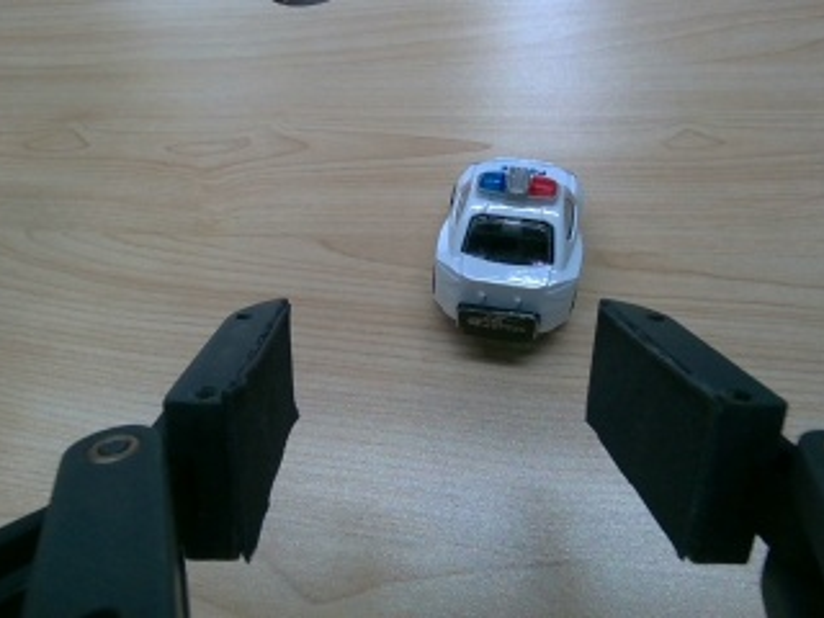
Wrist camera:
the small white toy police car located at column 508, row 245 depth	15 cm
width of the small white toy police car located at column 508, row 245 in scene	4 cm
